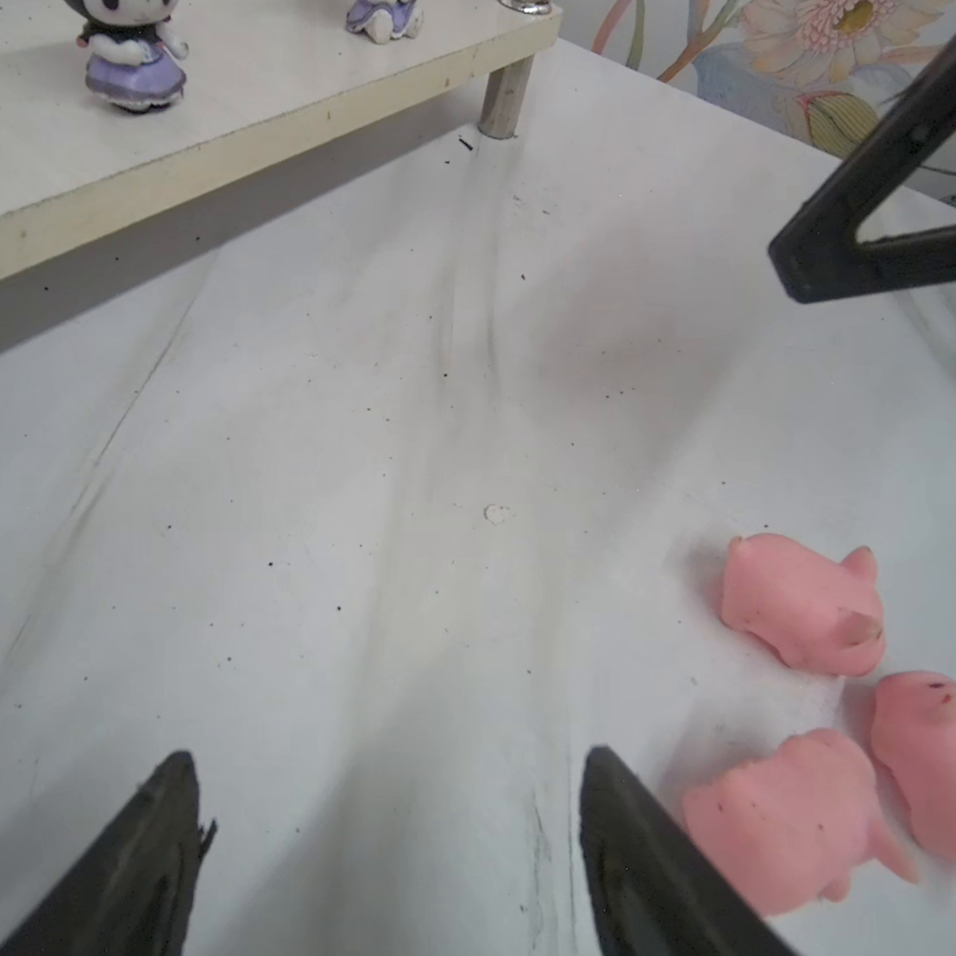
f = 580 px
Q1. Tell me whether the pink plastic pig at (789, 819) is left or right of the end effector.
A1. right

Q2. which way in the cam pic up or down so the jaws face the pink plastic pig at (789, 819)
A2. down

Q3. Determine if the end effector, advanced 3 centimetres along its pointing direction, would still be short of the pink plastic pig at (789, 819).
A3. no

